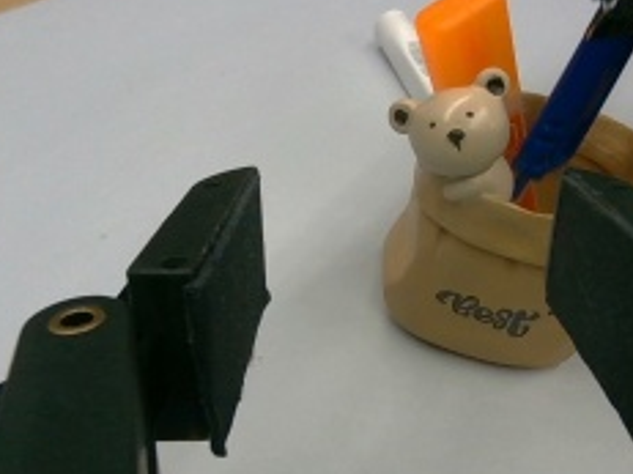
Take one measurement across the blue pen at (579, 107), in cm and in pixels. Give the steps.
Actual span: about 1.5 cm
Opposite edges: (550, 91), (596, 117)
Apparent span = sqrt((596 - 550)^2 + (117 - 91)^2) = 53 px
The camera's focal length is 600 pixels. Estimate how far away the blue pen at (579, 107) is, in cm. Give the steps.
Depth = focal length * actual span / apparent span = 600 * 1.5 / 53 = 17.0 cm
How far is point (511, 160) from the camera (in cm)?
19.4
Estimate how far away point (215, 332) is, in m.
0.08
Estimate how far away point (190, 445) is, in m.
0.19
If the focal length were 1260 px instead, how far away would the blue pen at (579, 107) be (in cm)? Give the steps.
Depth = focal length * actual span / apparent span = 1260 * 1.5 / 53 = 35.7 cm
